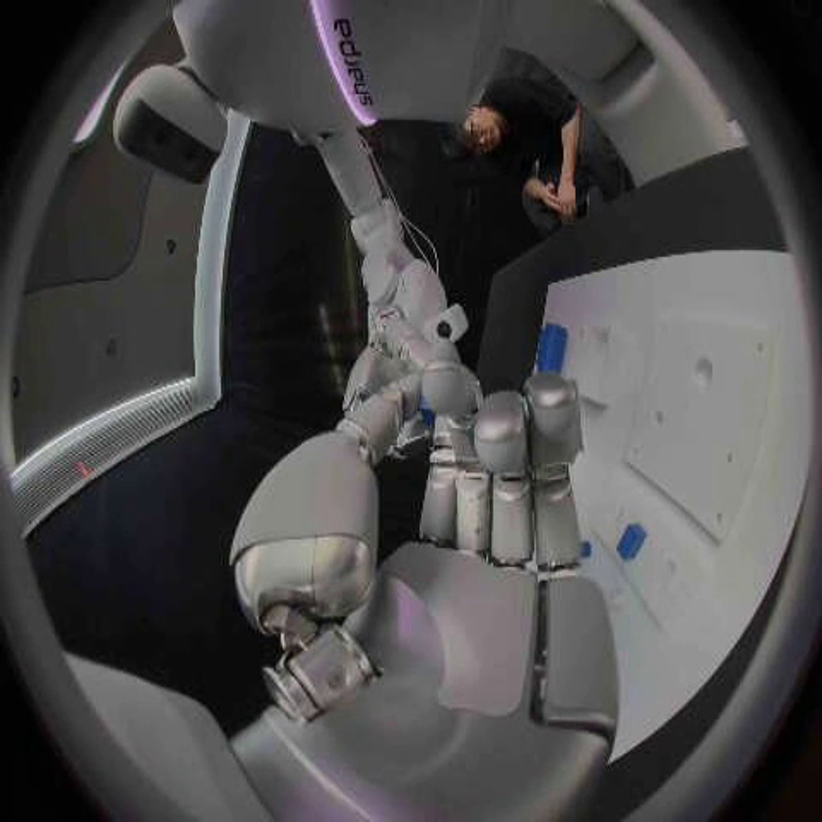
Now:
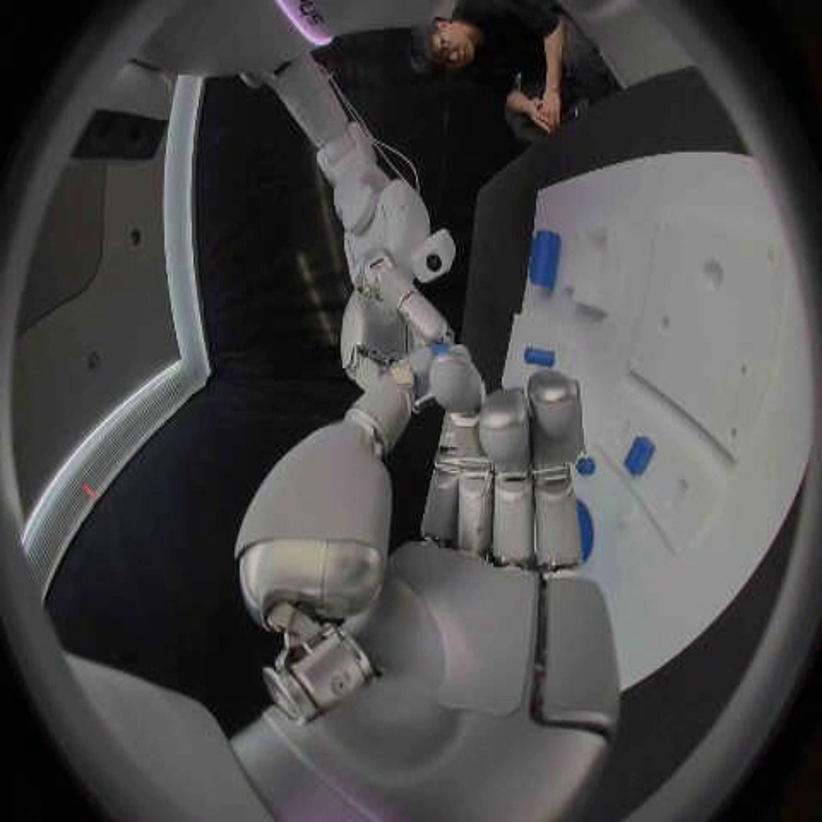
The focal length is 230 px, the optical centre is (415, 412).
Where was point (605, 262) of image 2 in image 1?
[607, 359]
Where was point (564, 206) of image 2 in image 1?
[572, 301]
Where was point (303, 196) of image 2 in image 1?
[332, 252]
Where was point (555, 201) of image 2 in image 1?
[564, 295]
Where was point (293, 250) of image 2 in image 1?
[316, 301]
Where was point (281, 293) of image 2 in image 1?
[300, 340]
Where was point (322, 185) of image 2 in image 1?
[352, 251]
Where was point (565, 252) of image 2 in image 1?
[571, 345]
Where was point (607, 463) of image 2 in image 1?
[602, 547]
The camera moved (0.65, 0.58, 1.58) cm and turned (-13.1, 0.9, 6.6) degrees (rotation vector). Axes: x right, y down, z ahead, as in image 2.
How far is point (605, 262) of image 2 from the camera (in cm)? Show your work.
Same point in image 1: (607, 359)
Lens distortion: too large to triangulate
Estimated depth ≈ 15.3 cm
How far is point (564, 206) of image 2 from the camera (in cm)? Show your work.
Same point in image 1: (572, 301)
Lens distortion: too large to triangulate
Estimated depth ≈ 21.5 cm
